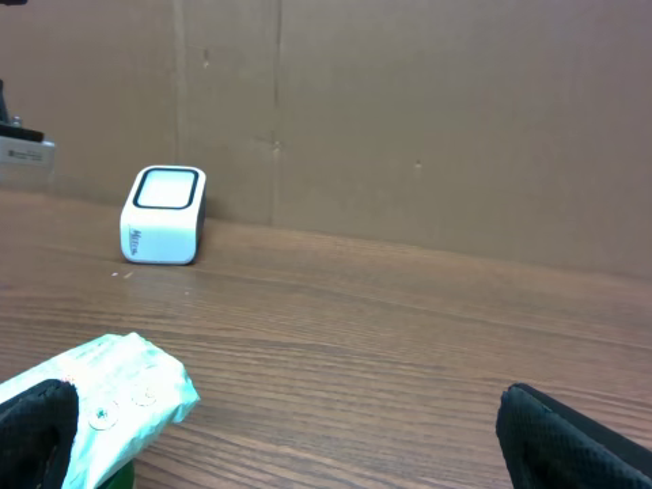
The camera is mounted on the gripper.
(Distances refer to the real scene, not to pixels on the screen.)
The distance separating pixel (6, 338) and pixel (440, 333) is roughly 0.408 metres.
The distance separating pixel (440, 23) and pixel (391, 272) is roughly 0.297 metres.
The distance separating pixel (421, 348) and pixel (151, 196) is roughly 0.354 metres.
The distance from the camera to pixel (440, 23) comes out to 0.517 metres.
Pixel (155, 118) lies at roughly 0.617 metres from the camera.
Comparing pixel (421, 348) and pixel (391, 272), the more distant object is pixel (391, 272).
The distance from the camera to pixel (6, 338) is 0.370 metres.
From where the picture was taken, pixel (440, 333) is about 0.451 metres away.
